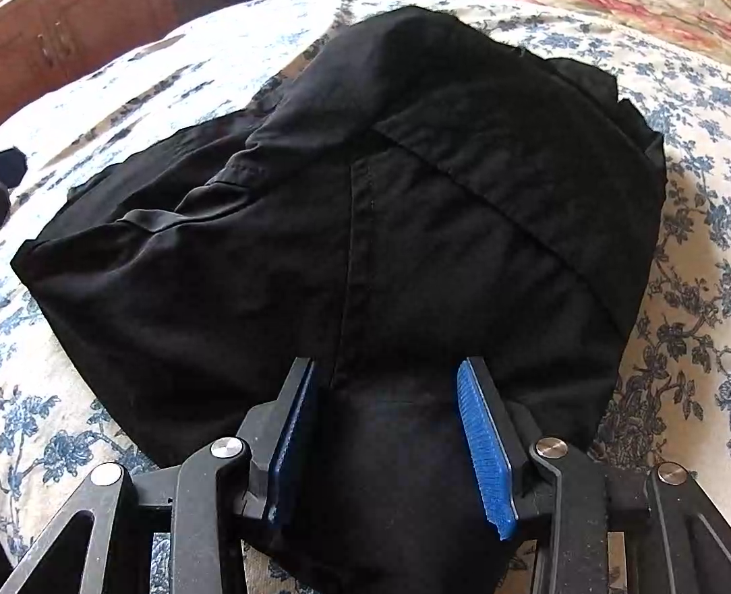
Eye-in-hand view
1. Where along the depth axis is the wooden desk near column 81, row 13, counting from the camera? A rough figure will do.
689 mm
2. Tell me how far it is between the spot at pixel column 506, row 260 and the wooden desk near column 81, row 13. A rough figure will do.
1194 mm
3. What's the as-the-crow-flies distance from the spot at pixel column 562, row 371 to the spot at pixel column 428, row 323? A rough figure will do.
46 mm
